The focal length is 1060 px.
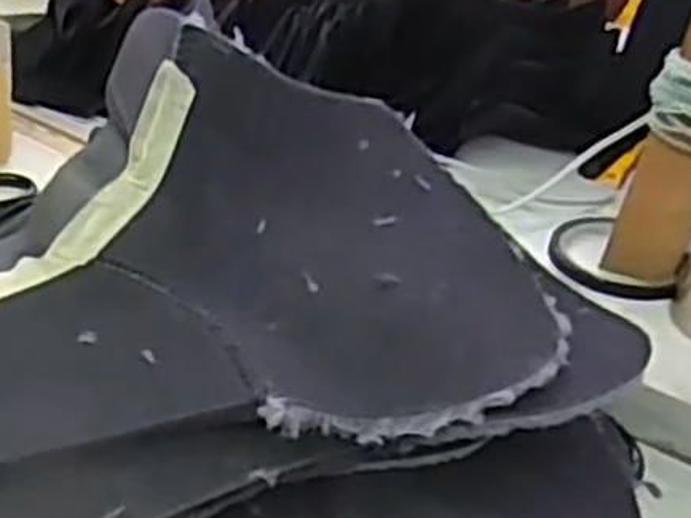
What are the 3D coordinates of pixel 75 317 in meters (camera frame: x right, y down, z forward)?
(-0.114, 0.024, 0.438)

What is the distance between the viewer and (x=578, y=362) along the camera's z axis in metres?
0.49

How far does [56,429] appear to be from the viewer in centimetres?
39.7

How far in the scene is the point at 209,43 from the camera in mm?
504

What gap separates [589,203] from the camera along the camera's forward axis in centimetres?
84.9

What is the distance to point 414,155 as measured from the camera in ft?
1.82

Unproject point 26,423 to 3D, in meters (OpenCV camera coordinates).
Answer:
(-0.124, 0.063, 0.396)

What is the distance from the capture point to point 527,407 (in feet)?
1.50

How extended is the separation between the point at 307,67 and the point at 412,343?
48.1cm

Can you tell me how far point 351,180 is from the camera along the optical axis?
0.52 metres

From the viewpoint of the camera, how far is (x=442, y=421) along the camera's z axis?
0.44m

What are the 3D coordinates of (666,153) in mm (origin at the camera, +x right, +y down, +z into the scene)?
(185, -59, 726)

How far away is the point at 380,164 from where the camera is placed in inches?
21.06
